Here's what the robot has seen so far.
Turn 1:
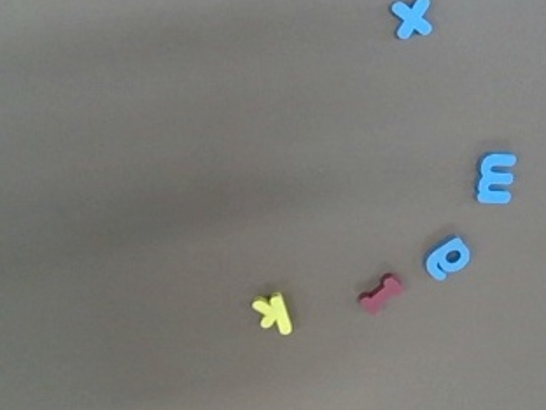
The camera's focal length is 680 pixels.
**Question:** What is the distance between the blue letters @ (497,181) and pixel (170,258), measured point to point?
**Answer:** About 242 mm.

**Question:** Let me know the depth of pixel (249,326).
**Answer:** About 525 mm.

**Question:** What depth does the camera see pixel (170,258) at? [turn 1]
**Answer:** About 505 mm.

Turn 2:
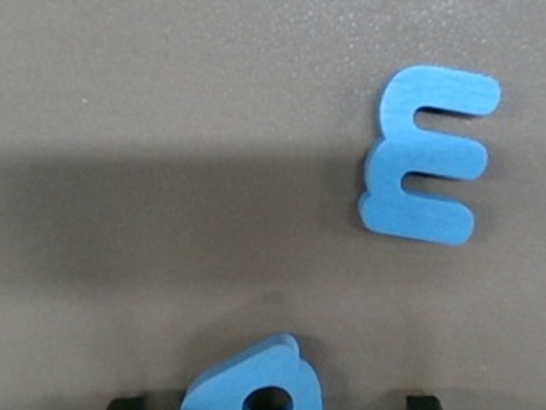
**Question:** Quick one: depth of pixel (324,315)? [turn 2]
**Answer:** About 154 mm.

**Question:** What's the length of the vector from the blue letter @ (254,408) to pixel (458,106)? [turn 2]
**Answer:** About 83 mm.

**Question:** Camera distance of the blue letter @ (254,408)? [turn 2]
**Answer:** About 159 mm.

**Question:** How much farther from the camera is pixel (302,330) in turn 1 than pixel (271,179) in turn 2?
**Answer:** 375 mm.

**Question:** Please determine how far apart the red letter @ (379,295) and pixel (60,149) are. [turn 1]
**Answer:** About 250 mm.

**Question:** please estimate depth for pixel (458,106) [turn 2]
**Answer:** About 139 mm.

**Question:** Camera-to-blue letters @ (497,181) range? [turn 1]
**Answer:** About 469 mm.

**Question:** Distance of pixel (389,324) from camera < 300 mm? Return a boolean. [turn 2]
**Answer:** True

